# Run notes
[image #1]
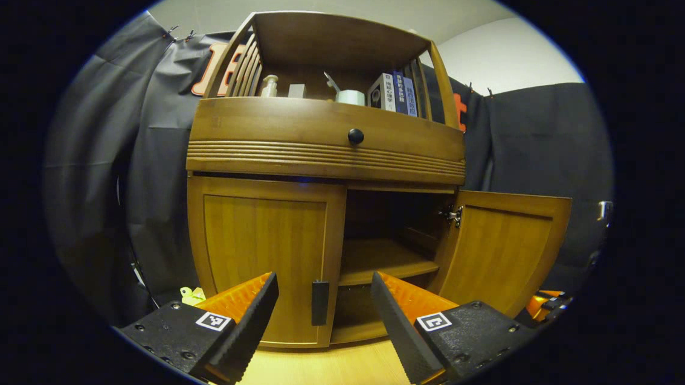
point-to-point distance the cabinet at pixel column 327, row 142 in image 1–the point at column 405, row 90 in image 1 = 406 millimetres.
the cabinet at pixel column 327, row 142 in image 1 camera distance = 287 millimetres.
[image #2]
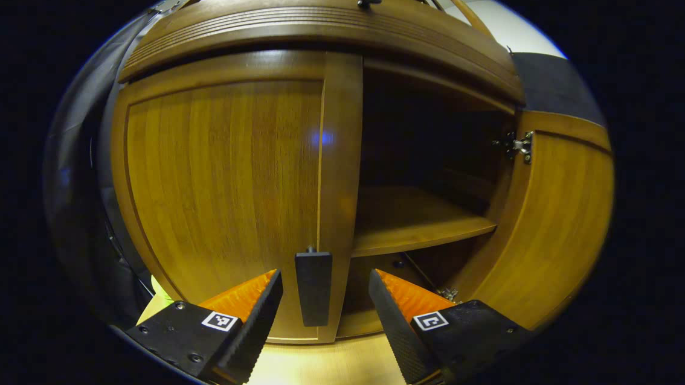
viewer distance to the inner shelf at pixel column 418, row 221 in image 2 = 249 millimetres.
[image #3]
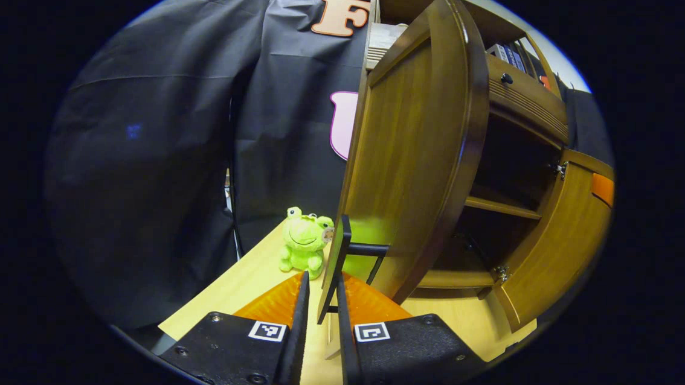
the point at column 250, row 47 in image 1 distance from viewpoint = 395 millimetres.
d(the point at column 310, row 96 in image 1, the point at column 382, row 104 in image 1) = 281 millimetres.
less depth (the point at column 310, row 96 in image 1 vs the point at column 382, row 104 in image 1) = The point at column 382, row 104 in image 1.
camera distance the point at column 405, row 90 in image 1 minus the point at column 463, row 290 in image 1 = 209 millimetres.
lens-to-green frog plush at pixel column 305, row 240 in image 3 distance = 485 millimetres.
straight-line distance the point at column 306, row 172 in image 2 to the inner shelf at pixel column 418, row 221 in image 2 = 176 millimetres.
